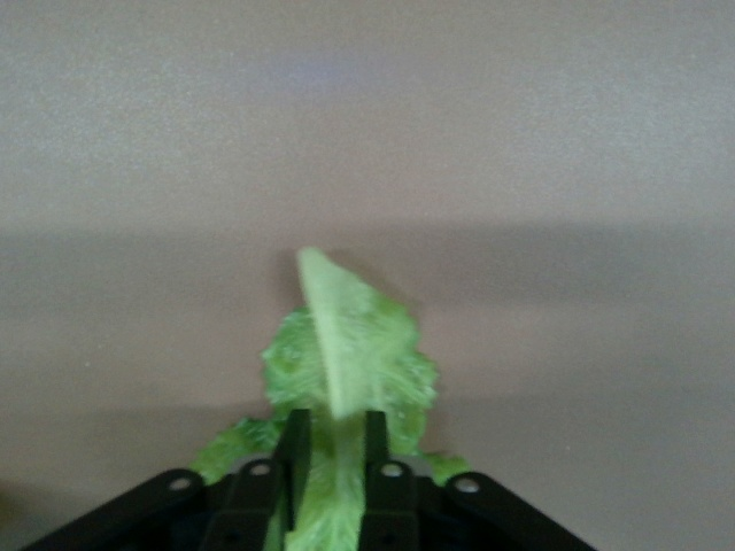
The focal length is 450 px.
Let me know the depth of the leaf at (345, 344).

0.150 m.

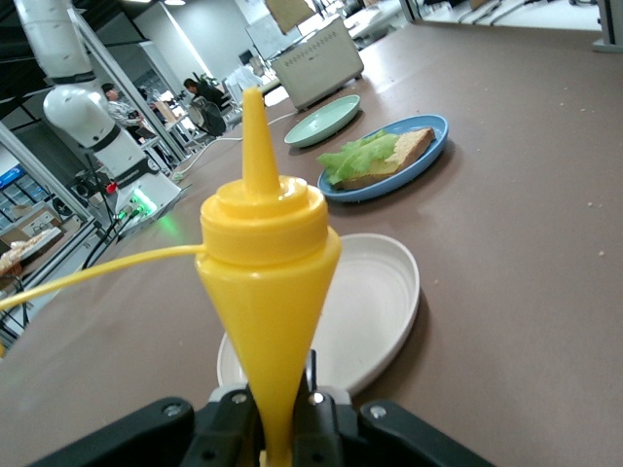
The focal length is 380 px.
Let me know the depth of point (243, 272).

0.101 m.

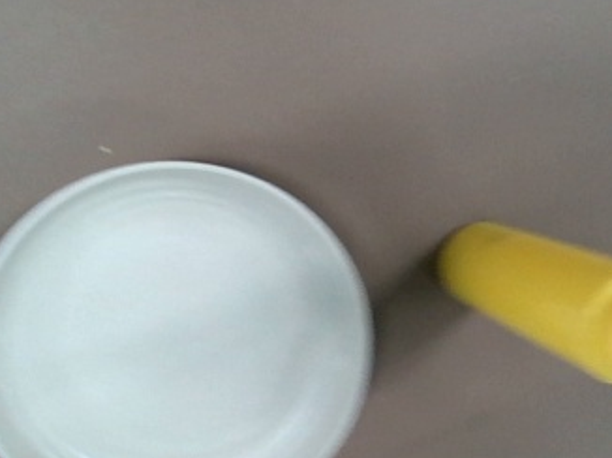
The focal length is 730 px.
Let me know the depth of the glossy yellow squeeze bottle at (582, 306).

0.288 m.

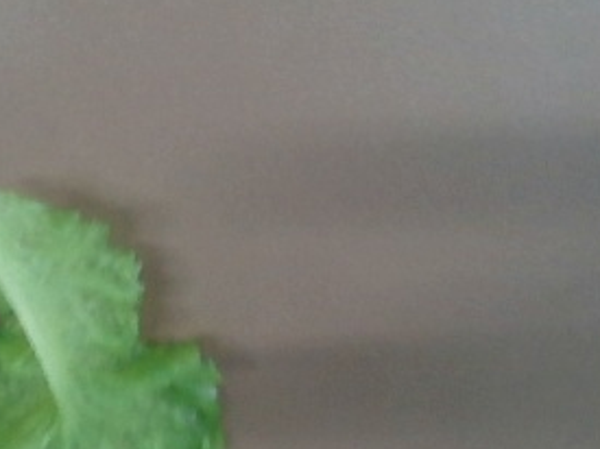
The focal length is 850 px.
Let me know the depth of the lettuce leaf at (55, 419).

0.276 m.

